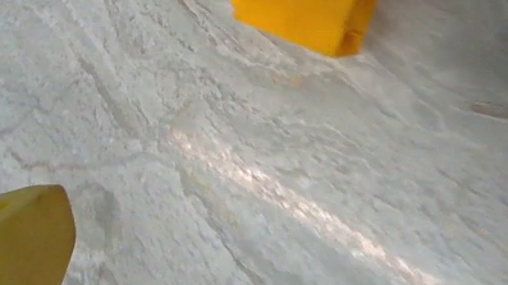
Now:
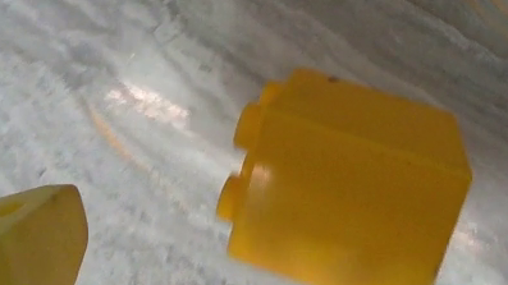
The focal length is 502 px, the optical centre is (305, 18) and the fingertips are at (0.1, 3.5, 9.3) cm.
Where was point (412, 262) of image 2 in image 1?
[328, 14]
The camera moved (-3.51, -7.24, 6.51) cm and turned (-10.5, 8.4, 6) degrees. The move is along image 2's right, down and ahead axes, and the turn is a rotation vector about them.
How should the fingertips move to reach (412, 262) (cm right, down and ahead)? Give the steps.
Match in image 1: (328, 14)
Lens distortion: small
Without the rotation = (328, 14) rotated by (10.5, -8.4, -6) degrees = (248, -78)
Parallax in y = -78 − 262 = -340 px
Pixels from centre = -78 − 18 = -96 px
Depth = (focal length × move down − pixels from centre × move ahead) / parallax = (502 × (-7.24) − (-96) × 6.51) / (-340) = (-3634.48 − (-624.96)) / (-340) = -3009.52 / (-340) = 8.9 cm
Right of the camera = (x − centre x) × depth / focal length = (412 − 305) × 8.9 / 502 = 1.9 cm
Down from the camera = (y − centre y) × depth / focal length = (262 − 18) × 8.9 / 502 = 4.3 cm
Offset = (right, down, depth) − fingertips = (1.9, 4.3, 8.9) − (0.1, 3.5, 9.3) = (1.8, 0.8, -0.4) cm
Between the fingers? yes
